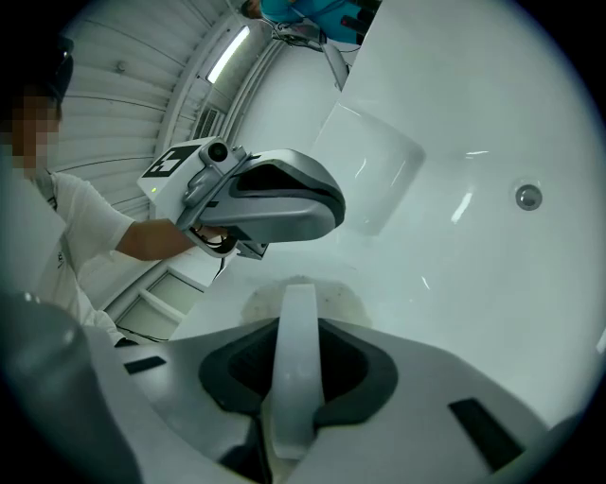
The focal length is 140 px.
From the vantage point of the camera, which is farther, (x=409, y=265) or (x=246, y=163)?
(x=409, y=265)

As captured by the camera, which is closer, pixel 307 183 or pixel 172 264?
pixel 307 183

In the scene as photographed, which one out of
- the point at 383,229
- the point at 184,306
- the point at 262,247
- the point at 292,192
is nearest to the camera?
the point at 292,192

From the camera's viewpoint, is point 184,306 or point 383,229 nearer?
point 383,229

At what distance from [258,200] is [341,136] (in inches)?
30.01

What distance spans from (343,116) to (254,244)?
31.57 inches

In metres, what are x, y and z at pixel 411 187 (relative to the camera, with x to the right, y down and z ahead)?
(0.462, -0.256, 0.498)

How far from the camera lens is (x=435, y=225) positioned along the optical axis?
0.352 meters

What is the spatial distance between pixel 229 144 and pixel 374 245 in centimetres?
348.9

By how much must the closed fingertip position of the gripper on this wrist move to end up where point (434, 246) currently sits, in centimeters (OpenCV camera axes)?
(39.5, -5.7, 23.0)

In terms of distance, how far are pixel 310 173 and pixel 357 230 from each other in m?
0.634

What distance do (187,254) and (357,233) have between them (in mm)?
3772

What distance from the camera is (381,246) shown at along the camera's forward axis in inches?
22.51

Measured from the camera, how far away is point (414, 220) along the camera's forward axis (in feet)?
1.453

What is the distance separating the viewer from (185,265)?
2691 mm

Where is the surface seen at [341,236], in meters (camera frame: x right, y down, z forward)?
(0.176, -0.049, 0.637)

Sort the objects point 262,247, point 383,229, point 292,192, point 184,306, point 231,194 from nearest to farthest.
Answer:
point 292,192 < point 231,194 < point 262,247 < point 383,229 < point 184,306

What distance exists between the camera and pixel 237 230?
10.2cm

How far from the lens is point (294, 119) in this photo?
2301 millimetres

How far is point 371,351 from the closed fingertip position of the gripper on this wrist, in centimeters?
6.3

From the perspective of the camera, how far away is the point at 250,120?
233.5cm

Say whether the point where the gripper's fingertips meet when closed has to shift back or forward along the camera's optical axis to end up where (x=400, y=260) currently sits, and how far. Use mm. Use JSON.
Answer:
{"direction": "forward", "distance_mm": 344}

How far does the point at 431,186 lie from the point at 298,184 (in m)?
0.590

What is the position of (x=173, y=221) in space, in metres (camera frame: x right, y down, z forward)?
(-0.119, -0.024, 0.105)

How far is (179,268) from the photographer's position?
8.447 feet

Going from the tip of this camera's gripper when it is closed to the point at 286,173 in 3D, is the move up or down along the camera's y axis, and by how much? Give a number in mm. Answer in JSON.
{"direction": "up", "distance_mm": 109}

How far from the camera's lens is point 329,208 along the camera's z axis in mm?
80
